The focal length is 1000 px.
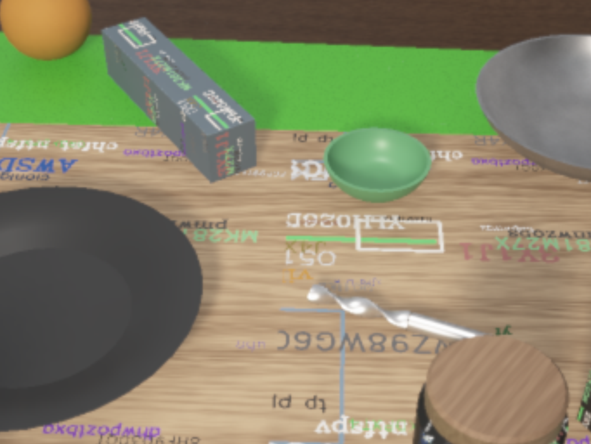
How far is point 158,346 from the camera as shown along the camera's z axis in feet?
1.996

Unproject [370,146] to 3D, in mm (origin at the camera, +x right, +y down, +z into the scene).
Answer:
(57, -58, 771)

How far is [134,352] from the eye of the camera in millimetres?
612

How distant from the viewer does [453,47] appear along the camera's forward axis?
2145 mm

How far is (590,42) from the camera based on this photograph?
84.3 cm

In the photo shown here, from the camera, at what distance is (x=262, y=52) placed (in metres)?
0.905

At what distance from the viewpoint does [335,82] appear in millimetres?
868

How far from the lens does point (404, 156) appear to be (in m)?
0.763

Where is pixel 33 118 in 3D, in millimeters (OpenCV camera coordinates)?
(-212, -84, 826)

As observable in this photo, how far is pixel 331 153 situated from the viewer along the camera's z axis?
752mm

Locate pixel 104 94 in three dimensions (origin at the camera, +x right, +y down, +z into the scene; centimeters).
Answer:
(-16.0, -10.7, 85.4)

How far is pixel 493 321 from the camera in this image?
0.646 metres
